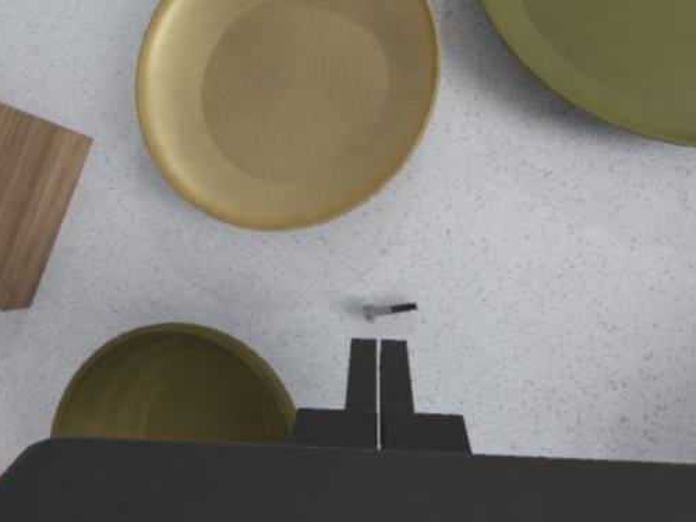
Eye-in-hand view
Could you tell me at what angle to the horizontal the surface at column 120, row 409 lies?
32 degrees.
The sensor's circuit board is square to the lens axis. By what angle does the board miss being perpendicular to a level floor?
78 degrees.
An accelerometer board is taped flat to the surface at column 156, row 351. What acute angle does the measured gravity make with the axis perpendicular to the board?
39 degrees.
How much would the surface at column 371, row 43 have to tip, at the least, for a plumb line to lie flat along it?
89 degrees.
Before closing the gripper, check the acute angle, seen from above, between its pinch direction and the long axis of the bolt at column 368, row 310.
12 degrees.
